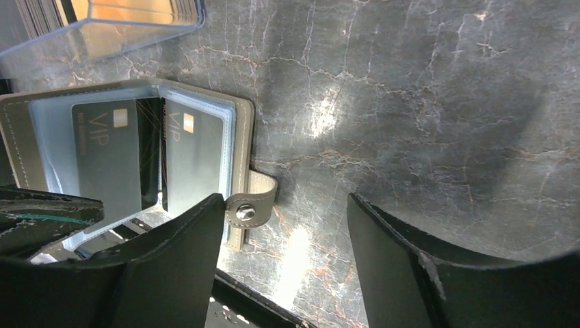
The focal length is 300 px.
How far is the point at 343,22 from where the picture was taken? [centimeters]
Around 12.9 cm

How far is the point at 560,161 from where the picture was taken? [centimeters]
Around 10.7 cm

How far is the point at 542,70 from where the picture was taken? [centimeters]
Around 10.2 cm

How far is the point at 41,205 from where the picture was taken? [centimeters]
Around 12.5 cm

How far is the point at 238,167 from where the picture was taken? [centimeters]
Around 18.1 cm

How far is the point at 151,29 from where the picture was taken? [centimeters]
Around 15.5 cm

